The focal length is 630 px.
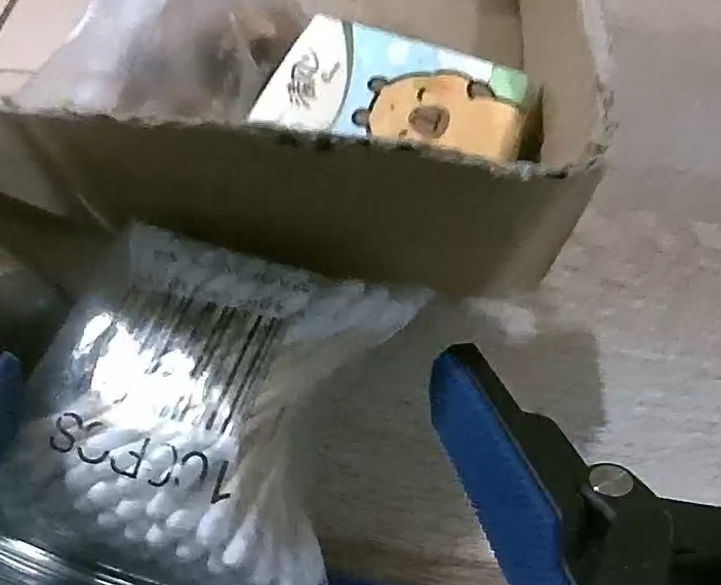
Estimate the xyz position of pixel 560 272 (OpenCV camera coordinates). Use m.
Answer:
(0.052, -0.004, 0.159)

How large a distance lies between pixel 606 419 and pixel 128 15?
15.2 centimetres

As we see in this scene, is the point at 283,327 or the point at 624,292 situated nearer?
the point at 283,327

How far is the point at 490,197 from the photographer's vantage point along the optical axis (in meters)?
0.109

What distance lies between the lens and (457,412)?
0.357 feet

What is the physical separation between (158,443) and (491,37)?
15.3cm

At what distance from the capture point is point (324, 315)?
124 millimetres

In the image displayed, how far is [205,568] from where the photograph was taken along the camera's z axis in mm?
97

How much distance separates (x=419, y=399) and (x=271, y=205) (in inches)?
2.28

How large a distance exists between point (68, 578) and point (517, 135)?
131mm

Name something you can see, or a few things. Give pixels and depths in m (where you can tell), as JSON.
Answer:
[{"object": "clear plastic bag", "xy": [173, 22]}, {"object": "cartoon tissue pack", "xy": [399, 103], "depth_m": 0.143}, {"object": "open cardboard box", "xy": [337, 216], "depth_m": 0.123}]

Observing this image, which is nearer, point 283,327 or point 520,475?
point 520,475

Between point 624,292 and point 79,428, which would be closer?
point 79,428

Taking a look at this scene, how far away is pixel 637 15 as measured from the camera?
0.197m

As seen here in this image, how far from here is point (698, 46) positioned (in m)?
0.190

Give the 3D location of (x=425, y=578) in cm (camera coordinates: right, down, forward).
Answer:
(1.7, 6.4, 13.0)

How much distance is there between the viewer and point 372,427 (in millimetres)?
144

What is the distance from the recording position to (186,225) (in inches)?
5.52
